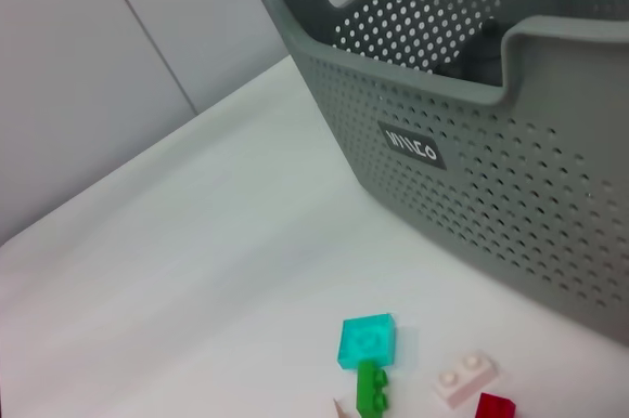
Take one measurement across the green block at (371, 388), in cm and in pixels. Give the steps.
Physical span: about 1.5 cm
Edge pixels: (357, 388), (384, 388)
Span in the image = 384 - 357 = 27 px
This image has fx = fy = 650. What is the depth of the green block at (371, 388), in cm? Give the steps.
Distance = focal length * physical span / span in the image = 650 * 1.5 / 27 = 36.1 cm
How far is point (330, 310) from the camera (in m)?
0.448
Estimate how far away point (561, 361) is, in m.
0.341
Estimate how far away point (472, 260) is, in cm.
41.1
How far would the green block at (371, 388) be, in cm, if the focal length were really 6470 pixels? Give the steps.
Distance = focal length * physical span / span in the image = 6470 * 1.5 / 27 = 359.4 cm
